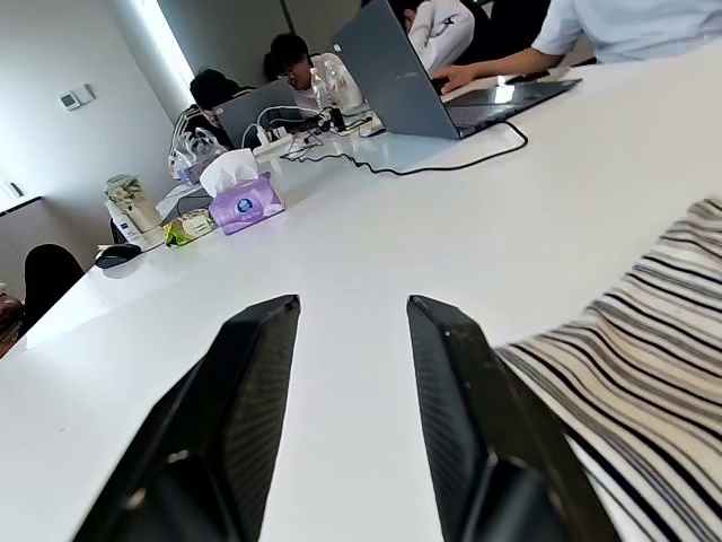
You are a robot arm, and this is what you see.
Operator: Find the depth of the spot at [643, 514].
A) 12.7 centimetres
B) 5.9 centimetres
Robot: A)
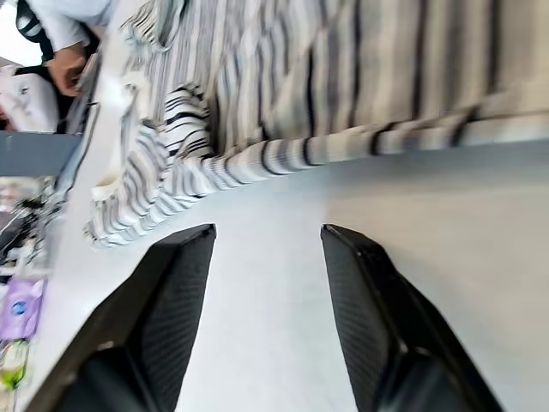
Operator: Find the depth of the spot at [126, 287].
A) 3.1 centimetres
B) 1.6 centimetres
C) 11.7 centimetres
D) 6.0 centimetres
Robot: D)
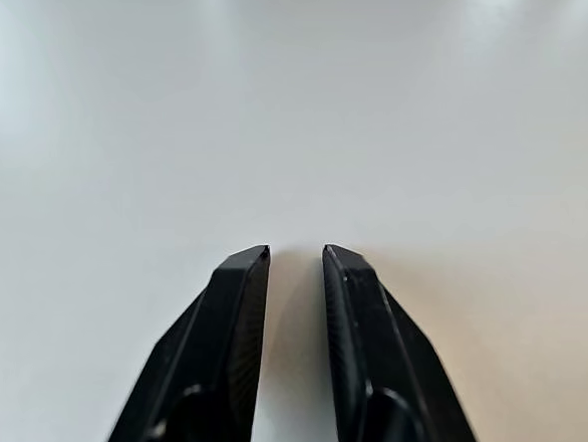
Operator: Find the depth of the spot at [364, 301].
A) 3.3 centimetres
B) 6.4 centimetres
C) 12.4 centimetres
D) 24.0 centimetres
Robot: B)
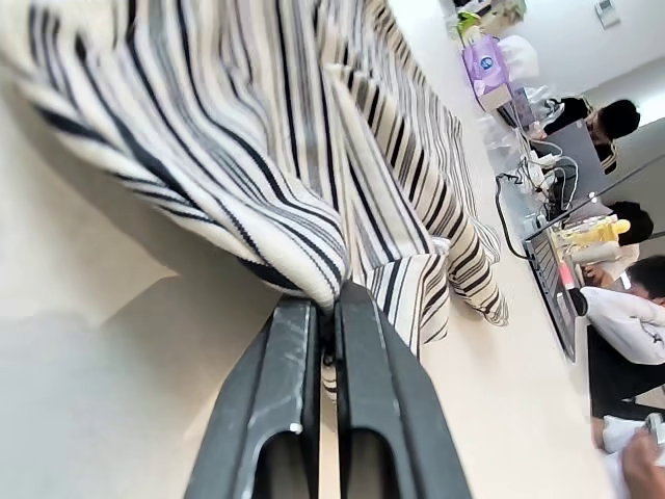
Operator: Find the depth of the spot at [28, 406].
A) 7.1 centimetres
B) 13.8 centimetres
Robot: A)
